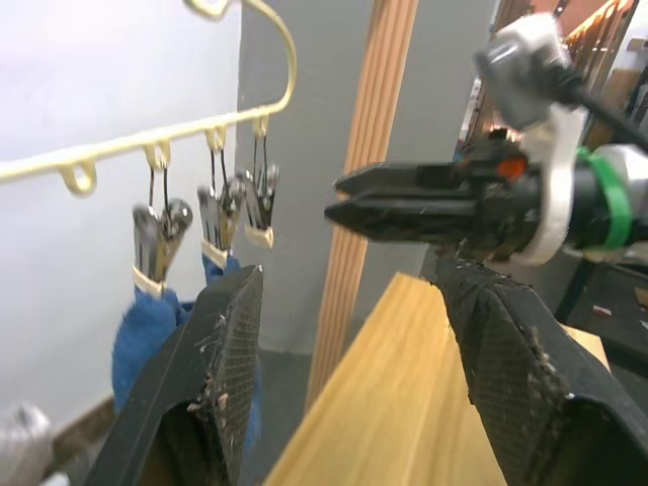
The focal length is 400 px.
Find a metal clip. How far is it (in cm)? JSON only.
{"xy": [158, 232], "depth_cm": 17.6}
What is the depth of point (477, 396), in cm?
8.2
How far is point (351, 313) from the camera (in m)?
0.543
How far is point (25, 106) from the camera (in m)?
0.661
